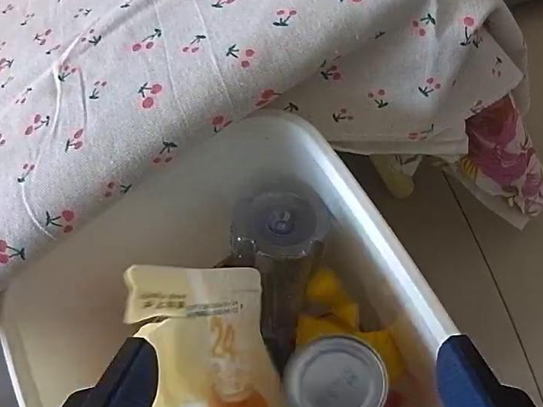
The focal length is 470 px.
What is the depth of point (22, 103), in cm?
23.8
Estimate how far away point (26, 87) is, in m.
0.24
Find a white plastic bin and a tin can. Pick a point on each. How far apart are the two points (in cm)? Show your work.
White plastic bin: pixel (60, 312), depth ≈ 27.5 cm
Tin can: pixel (335, 382), depth ≈ 26.3 cm
Difference in the image plane ≈ 18.1 cm
Depth difference = 27.5 − 26.3 = 1.2 cm
Distance = √(difference in the image plane² + depth difference²) = √(18.1² + 1.2²) = 18.1 cm
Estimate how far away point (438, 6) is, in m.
0.22
